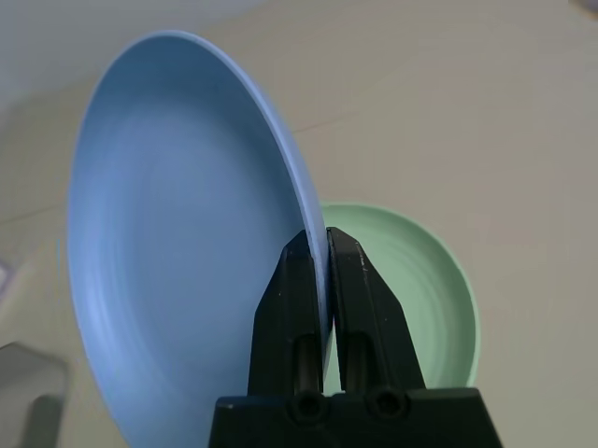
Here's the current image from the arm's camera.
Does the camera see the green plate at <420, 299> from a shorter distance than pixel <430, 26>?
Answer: yep
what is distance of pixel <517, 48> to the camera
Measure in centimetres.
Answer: 37.8 cm
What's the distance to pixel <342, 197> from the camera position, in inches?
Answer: 12.6 in
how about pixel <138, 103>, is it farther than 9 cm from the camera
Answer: yep
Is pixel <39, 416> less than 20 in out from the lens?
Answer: yep
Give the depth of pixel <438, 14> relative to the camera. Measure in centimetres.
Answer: 49.0 cm
